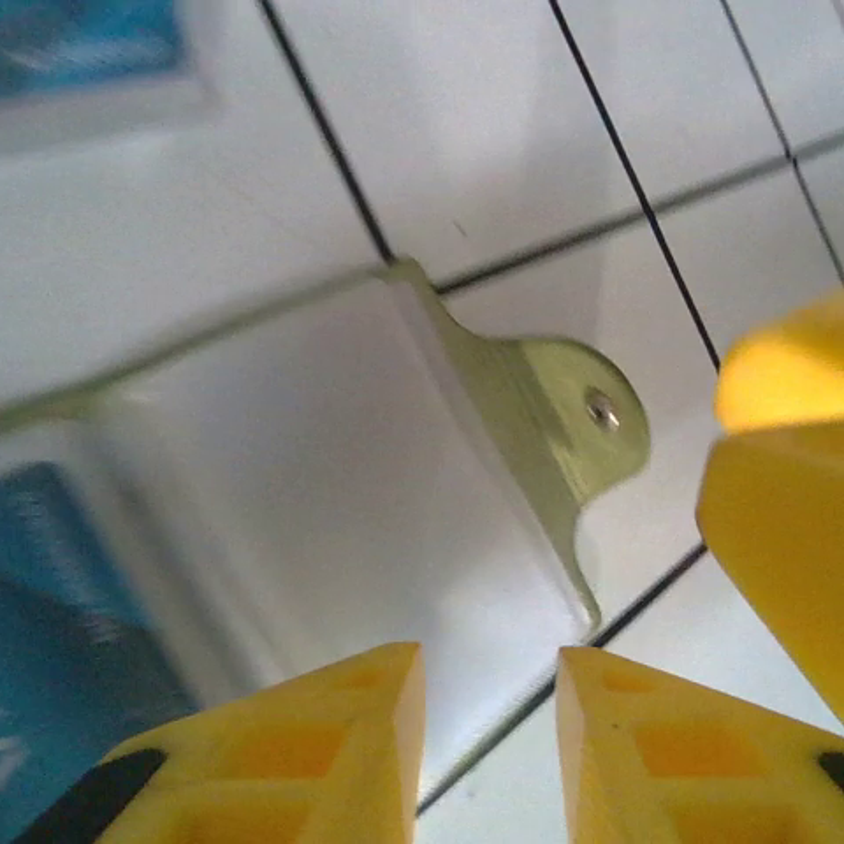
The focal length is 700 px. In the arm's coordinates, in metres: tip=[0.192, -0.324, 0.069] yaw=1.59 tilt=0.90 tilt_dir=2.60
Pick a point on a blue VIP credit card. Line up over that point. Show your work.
Blue VIP credit card: pixel (46, 669)
Where the gripper would land: (344, 657)
Gap right in the picture: about -0.050 m
Gap up in the picture: about 0.000 m
Picture right, in the arm's axes = (cos(yaw), sin(yaw)) = (cos(1.59), sin(1.59)) = (-0.019, 1.000)
Picture up, in the arm's axes = (-sin(yaw), cos(yaw)) = (-1.000, -0.019)
Move = gap right * picture right + gap up * picture up = -0.050 * (-0.019, 1.000) + 0.000 * (-1.000, -0.019) = (0.001, -0.050) m
Target = tip + move = (0.192, -0.324) + (0.001, -0.050) = (0.193, -0.374) m
Distance to move = sqrt(0.001^2 + (-0.050)^2) = 0.050 m
Lined up to begin with (within 0.02 m)? 0.050 >= 0.02, so no
